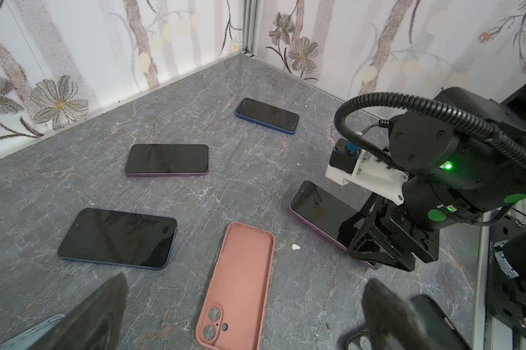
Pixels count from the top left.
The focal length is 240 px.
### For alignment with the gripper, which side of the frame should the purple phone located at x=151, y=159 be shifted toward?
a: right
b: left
a

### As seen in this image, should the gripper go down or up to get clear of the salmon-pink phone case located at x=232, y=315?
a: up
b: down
a

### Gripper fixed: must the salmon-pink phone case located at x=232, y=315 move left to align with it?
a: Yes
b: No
b

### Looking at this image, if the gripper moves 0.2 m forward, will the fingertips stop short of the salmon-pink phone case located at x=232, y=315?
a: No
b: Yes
a

